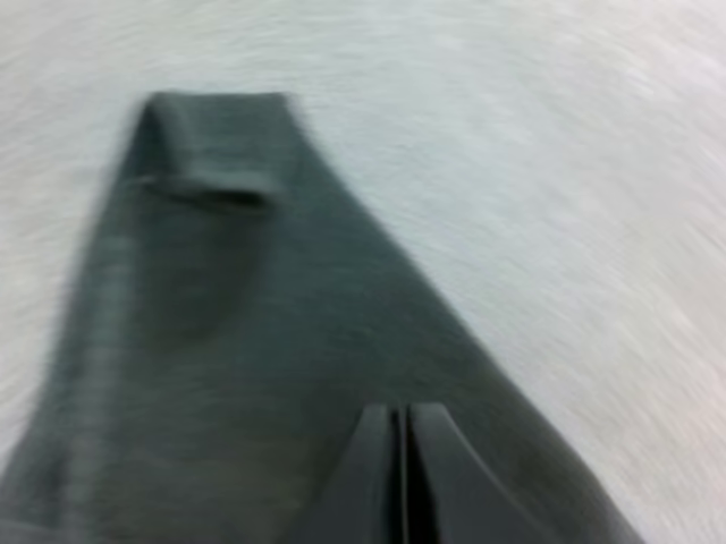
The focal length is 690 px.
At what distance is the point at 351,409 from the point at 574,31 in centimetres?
25.0

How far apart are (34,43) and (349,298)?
18.8 cm

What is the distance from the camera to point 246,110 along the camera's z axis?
0.329m

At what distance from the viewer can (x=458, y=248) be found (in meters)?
0.325

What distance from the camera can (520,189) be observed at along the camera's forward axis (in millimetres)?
343

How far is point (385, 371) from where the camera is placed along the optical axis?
0.973 ft

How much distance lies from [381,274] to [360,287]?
0.47 inches

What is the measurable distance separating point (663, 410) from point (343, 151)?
19.0cm

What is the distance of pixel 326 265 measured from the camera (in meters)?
0.310

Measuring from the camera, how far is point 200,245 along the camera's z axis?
304 millimetres

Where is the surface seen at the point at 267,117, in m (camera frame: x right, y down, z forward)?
(-0.050, -0.079, 0.330)

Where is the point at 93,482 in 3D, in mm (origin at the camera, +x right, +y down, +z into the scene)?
(-105, 76, 263)

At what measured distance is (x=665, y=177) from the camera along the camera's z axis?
36.1 cm

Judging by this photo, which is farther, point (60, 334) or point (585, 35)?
point (585, 35)

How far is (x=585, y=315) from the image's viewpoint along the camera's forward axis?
324 mm

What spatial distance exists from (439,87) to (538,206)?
80mm

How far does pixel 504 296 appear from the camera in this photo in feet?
1.051

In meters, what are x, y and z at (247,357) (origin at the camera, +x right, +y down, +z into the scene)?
(-0.052, 0.032, 0.291)

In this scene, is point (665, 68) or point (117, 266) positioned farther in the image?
point (665, 68)

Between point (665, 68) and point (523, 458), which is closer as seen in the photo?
point (523, 458)

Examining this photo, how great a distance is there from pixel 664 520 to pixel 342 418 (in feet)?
0.476
